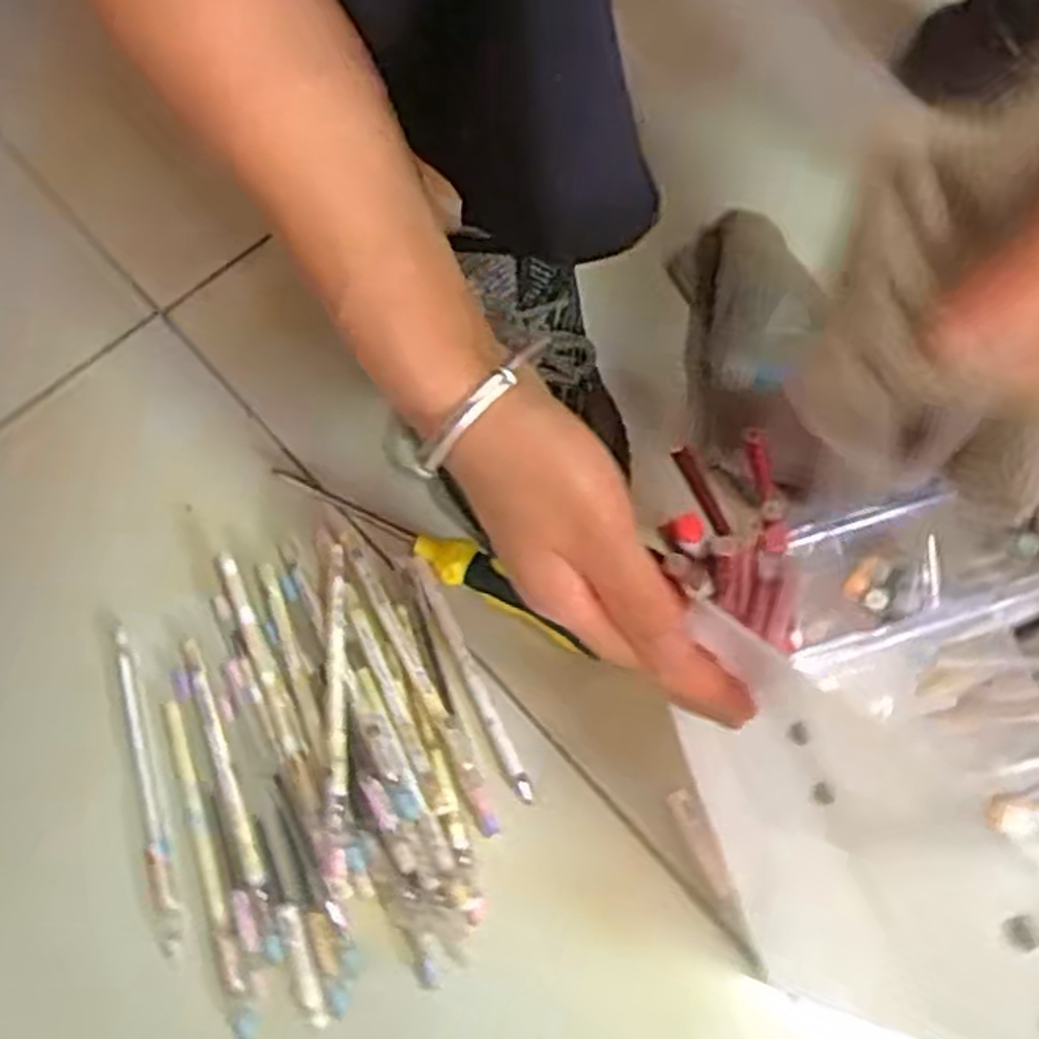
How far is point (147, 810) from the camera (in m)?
0.46
